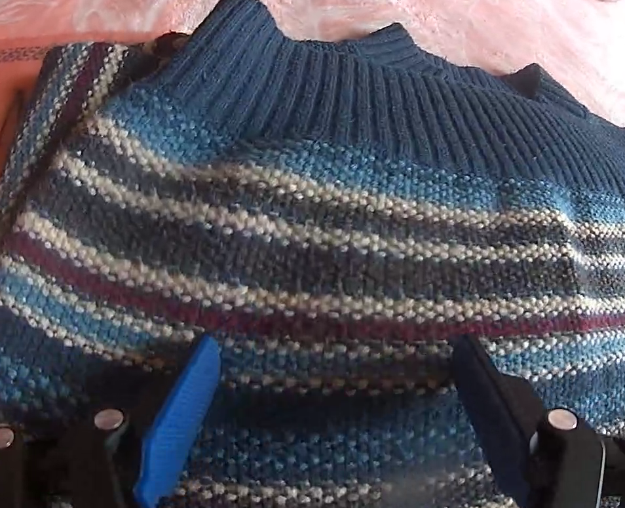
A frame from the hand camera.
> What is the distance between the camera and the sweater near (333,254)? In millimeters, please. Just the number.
139
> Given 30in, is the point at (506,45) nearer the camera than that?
Yes.
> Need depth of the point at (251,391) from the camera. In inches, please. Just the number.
4.6
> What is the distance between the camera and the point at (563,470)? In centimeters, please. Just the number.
5.8
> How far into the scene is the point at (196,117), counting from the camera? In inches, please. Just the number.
5.9
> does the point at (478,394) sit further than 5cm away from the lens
Yes.
